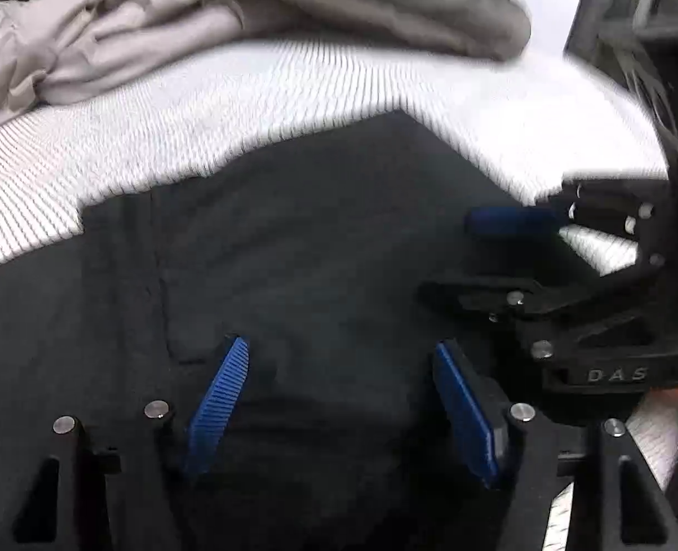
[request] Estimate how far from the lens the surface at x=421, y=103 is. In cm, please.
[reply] 42.6cm
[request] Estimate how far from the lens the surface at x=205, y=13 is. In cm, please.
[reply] 45.7cm
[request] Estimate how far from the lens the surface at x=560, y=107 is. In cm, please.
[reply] 49.8cm
